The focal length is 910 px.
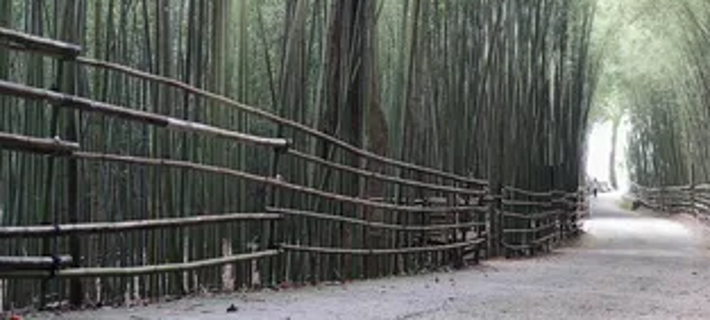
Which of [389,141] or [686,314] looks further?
[389,141]

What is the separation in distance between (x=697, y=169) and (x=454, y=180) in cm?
1095

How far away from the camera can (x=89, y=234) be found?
3048mm

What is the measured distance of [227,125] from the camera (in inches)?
173

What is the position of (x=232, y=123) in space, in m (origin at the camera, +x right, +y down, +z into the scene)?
(-0.58, -0.18, 4.50)

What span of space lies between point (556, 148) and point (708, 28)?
2.21 metres

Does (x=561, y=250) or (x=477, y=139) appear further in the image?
(x=561, y=250)

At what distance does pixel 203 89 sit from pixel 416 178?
260cm

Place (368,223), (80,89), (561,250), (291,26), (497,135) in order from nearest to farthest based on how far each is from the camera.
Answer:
1. (80,89)
2. (291,26)
3. (368,223)
4. (497,135)
5. (561,250)

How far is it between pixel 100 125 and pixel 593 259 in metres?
5.08

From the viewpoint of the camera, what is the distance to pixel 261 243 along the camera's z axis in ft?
13.8

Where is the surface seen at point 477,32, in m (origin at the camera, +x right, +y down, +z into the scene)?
(0.88, -0.91, 6.48)

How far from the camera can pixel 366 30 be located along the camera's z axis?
5.18m

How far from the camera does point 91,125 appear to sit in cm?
372

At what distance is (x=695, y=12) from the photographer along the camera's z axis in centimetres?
980

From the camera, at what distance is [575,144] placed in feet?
38.3

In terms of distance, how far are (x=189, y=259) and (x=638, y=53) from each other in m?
13.5

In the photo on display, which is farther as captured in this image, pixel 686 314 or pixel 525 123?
pixel 525 123

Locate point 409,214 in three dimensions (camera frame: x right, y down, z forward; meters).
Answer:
(0.36, 0.35, 5.89)

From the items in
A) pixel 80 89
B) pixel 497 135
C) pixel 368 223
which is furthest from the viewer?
pixel 497 135

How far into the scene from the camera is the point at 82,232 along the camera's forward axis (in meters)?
2.94

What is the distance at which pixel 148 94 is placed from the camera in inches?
169

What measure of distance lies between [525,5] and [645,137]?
16253mm
